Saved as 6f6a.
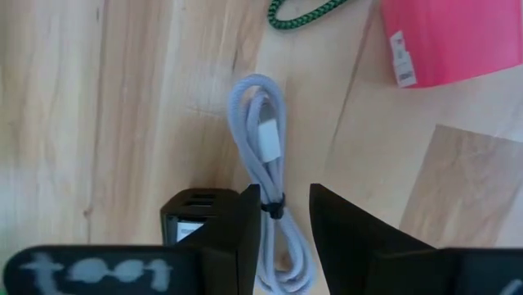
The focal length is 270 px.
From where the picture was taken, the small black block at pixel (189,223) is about 112 millimeters away.
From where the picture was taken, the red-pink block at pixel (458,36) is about 84 millimeters away.
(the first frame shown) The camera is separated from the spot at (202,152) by 136 millimeters.
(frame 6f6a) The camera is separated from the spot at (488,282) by 36 millimeters.
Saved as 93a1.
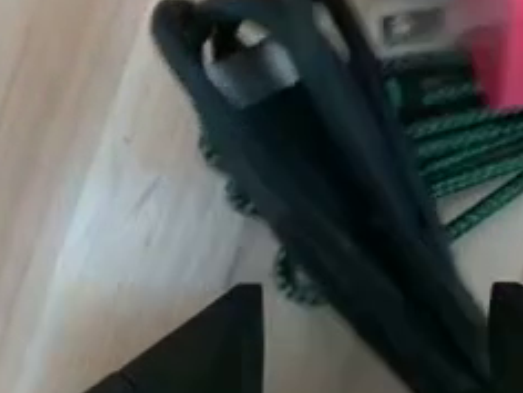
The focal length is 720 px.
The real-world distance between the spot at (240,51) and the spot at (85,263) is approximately 56 millimeters.
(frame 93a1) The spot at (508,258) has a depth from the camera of 136 millimeters.
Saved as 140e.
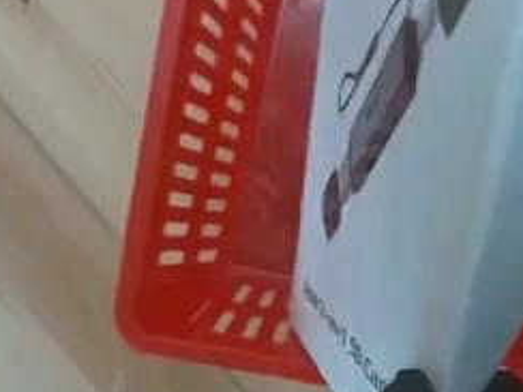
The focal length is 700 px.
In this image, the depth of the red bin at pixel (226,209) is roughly 194 millimeters.
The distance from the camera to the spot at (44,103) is 223 millimeters.
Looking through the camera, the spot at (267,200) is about 207 millimeters away.
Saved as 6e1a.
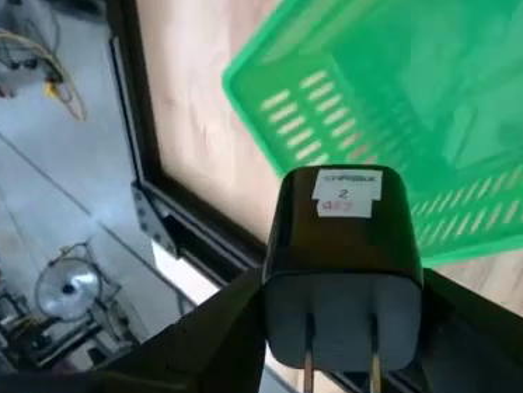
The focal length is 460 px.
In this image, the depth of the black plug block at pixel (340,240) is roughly 91 millimeters.
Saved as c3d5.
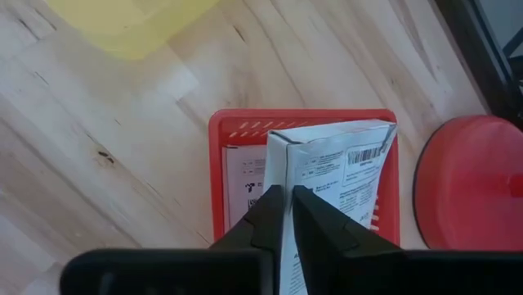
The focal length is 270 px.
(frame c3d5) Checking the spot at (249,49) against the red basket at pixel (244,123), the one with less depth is the red basket at pixel (244,123).
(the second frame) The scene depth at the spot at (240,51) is 116 millimeters.
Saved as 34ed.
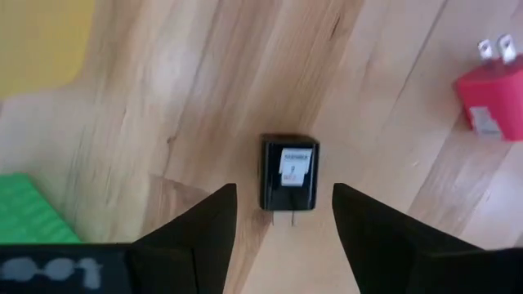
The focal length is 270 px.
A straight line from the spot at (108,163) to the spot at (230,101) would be 85 millimeters long.
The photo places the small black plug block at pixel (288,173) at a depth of 137 millimeters.
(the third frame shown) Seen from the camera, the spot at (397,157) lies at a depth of 117 millimeters.
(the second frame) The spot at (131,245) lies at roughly 144 millimeters from the camera.
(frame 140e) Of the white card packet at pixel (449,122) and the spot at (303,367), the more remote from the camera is the spot at (303,367).
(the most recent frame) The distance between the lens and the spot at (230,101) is 160 millimeters.
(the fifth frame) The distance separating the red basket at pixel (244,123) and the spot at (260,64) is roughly 72 millimeters.
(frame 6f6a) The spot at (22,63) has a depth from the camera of 137 millimeters.
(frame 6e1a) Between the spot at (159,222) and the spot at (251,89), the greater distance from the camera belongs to the spot at (159,222).
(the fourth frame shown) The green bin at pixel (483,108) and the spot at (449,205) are 45 millimeters apart.
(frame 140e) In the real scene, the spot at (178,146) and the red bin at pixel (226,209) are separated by 31 millimeters, point to point.
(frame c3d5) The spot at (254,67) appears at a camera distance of 188 millimeters.
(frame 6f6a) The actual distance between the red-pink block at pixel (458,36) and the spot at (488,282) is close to 79 millimeters.
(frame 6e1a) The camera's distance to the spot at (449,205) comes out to 203 millimeters.
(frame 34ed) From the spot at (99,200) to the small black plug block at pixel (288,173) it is 123 millimeters.
